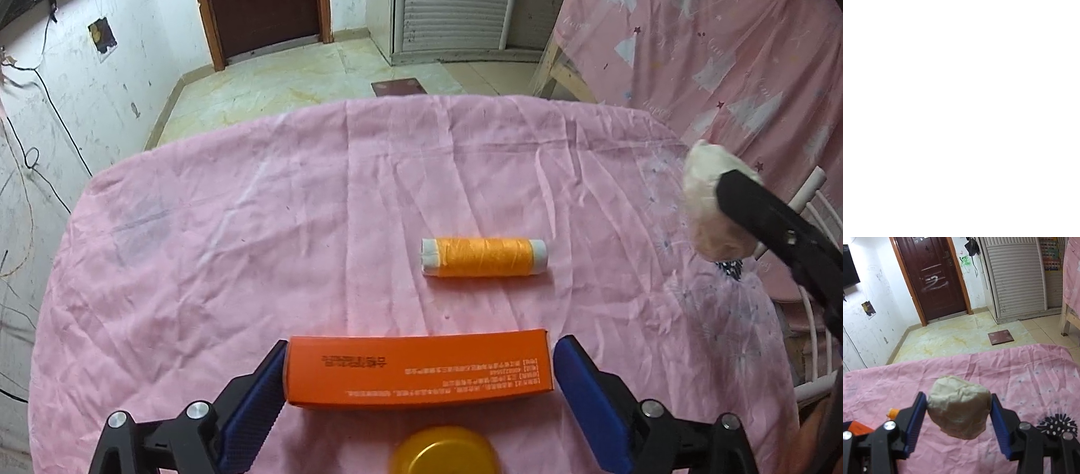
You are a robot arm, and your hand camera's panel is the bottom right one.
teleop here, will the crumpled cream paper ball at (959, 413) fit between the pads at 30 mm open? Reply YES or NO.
NO

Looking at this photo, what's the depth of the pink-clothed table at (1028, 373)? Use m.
Roughly 0.207 m

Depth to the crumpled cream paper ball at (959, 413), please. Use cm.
Roughly 10.4 cm

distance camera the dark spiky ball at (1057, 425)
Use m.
Roughly 0.136 m

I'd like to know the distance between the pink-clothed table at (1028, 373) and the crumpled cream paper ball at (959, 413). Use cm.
Roughly 14.7 cm

